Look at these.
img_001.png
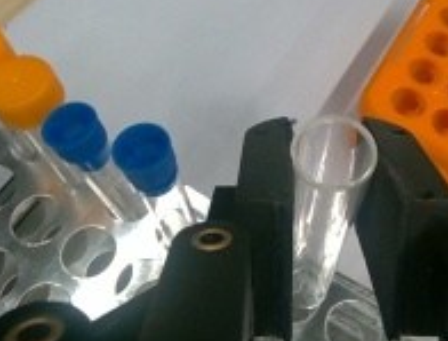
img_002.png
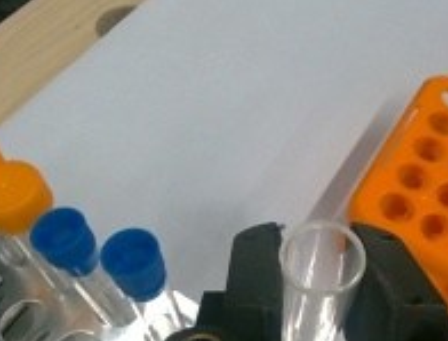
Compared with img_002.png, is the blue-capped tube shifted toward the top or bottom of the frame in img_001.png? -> top
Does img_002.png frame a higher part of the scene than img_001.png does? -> yes
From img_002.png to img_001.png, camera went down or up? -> down
